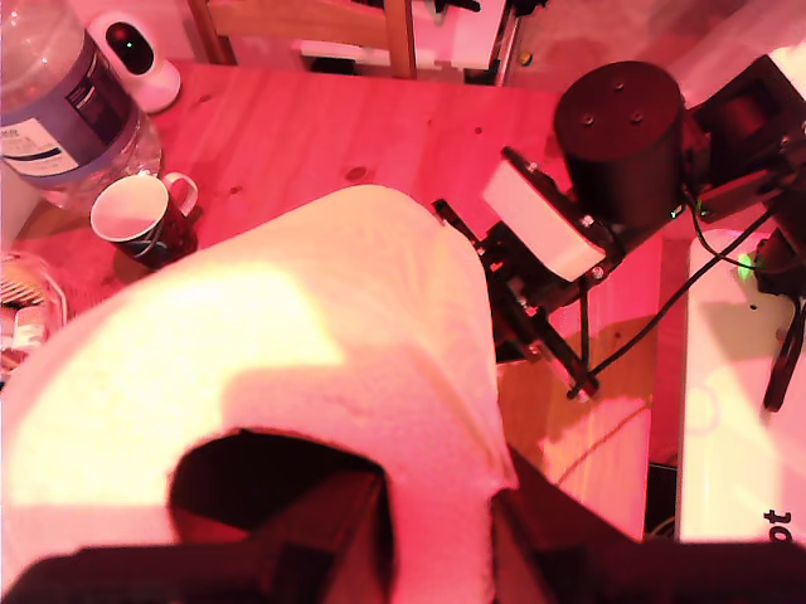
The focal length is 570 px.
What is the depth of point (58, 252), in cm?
67.1
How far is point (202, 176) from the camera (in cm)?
69.7
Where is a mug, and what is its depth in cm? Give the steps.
Pixel: (135, 214)
Edge pixels: (144, 173), (144, 264)
Size in pixels = 264 - 173 = 91 px
True size ≈ 9.7 cm
Depth = focal length × true size / size in pixels = 570 × 9.7 / 91 = 60.8 cm
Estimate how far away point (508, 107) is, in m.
0.692
